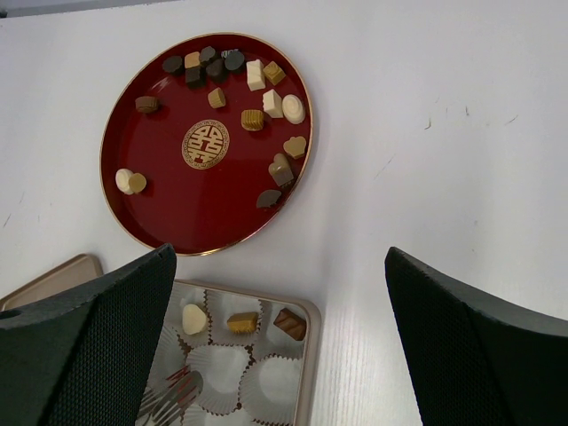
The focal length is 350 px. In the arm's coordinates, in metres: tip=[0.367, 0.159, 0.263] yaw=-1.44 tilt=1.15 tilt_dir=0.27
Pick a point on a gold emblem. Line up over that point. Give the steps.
Gold emblem: pixel (206, 144)
Spot straight below the gripper: (348, 284)
Error right in the picture ≈ -0.178 m
Error up in the picture ≈ 0.183 m
Picture right, in the arm's axes = (cos(yaw), sin(yaw)) = (cos(-1.44), sin(-1.44)) = (0.130, -0.991)
Picture up, in the arm's axes = (-sin(yaw), cos(yaw)) = (0.991, 0.130)
Move = error right × picture right + error up × picture up = -0.178 × (0.130, -0.991) + 0.183 × (0.991, 0.130) = (0.158, 0.200) m
Target = tip + move = (0.367, 0.159) + (0.158, 0.200) = (0.525, 0.359) m
Length of the move = √(0.158² + 0.200²) = 0.255 m
Lined up to begin with (within 0.02 m)? 0.255 ≥ 0.02, so no
